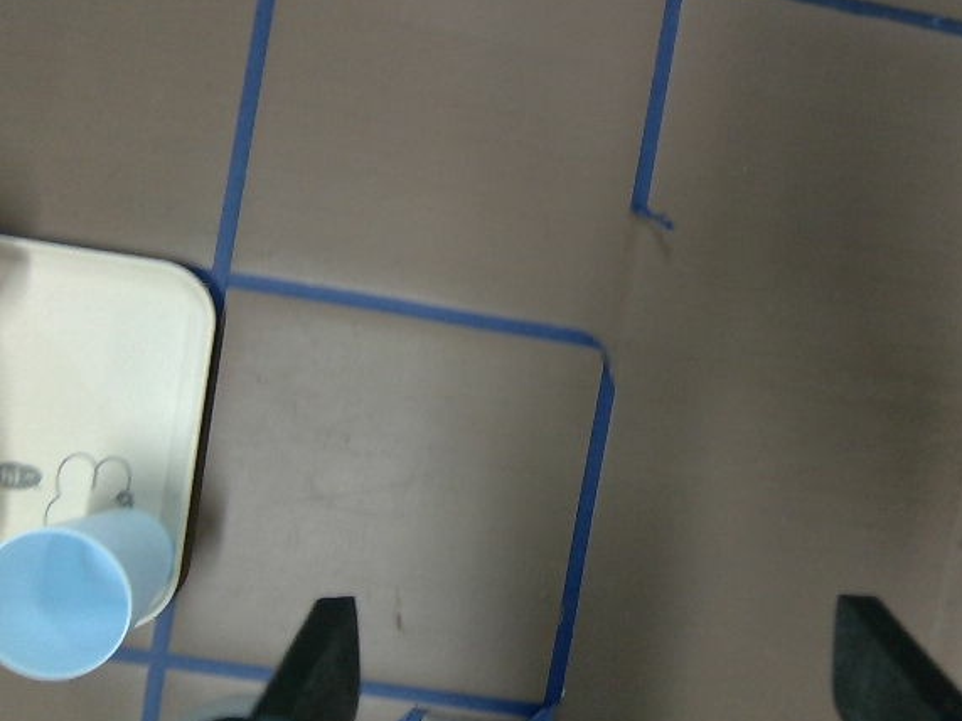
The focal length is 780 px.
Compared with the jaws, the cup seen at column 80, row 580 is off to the left.
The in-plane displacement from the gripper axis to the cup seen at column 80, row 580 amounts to 280mm left and 117mm down.
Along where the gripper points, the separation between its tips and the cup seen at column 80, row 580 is 272mm.
